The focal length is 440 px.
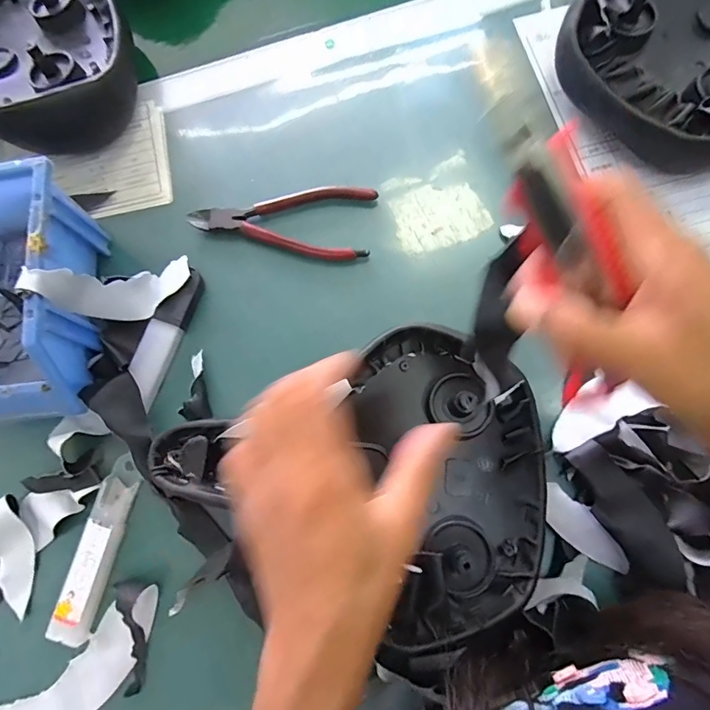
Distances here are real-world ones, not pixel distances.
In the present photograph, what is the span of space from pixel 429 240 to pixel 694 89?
0.22 meters

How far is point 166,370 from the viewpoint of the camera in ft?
1.12

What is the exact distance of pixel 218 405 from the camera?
340 mm

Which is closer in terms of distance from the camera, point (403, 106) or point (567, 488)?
point (567, 488)

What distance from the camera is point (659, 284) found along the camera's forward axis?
17.3 cm

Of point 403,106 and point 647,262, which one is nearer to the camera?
point 647,262

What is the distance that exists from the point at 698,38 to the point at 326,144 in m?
0.30

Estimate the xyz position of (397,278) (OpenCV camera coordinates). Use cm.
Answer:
(3.5, -6.3, 36.2)

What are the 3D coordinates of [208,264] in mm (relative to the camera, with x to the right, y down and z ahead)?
(-121, -75, 361)

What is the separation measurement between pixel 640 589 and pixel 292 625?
238mm

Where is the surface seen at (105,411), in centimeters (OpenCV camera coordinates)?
(-18.6, 4.2, 32.5)

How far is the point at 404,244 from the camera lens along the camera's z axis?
36.5 centimetres

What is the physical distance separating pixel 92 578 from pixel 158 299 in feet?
0.68

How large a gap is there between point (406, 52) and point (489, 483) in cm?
38.2

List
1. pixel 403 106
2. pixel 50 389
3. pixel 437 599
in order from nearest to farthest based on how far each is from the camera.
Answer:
1. pixel 437 599
2. pixel 50 389
3. pixel 403 106

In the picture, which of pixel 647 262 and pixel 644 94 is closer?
pixel 647 262

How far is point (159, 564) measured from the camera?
313 millimetres

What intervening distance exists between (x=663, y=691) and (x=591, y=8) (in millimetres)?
433

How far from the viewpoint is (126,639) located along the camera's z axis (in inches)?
11.80

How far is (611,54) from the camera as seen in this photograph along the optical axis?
34.4cm

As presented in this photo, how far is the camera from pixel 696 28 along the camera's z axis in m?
0.34

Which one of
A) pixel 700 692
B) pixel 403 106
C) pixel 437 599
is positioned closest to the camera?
pixel 700 692

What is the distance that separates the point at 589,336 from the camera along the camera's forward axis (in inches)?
7.27
